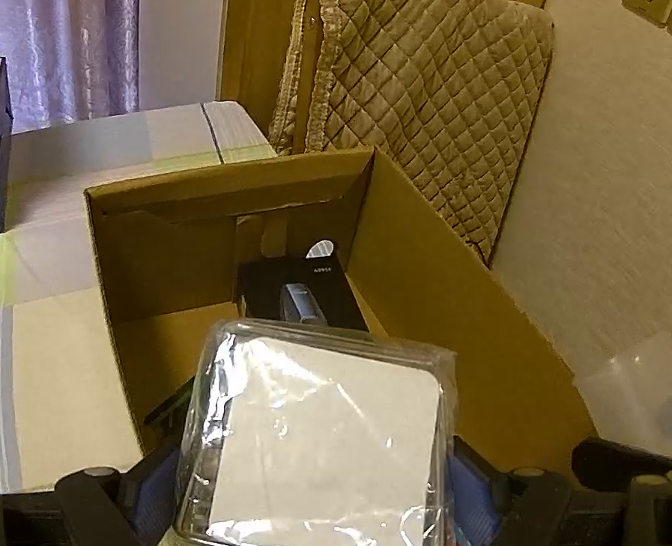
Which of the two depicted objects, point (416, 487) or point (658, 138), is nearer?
point (416, 487)

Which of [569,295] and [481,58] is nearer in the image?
[481,58]

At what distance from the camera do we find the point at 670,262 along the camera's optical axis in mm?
677

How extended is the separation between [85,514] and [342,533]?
63 mm

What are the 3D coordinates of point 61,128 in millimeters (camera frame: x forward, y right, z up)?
(598, -326, 178)

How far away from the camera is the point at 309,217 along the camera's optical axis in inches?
16.57

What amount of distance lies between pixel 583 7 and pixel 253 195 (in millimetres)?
645

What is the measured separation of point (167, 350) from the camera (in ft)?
1.307

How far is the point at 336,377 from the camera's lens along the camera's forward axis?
0.138m

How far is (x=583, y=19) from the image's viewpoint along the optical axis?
2.366 feet

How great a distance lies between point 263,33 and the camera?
645 mm

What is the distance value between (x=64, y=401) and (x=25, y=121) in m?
1.281

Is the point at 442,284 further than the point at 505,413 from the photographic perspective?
Yes

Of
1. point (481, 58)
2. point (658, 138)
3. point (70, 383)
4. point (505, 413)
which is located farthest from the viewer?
point (481, 58)

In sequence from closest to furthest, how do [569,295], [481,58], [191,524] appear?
1. [191,524]
2. [481,58]
3. [569,295]

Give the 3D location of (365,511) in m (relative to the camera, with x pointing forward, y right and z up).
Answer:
(0.122, 0.007, -0.055)

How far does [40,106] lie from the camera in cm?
131.7

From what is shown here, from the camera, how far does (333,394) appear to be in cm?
13.6

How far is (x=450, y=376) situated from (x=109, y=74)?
1.469 m

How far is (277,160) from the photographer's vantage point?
373 millimetres

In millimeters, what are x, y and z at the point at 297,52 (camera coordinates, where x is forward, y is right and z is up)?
(657, -47, 274)

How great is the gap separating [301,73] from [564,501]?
2.149 feet

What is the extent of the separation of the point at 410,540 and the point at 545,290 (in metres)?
0.862
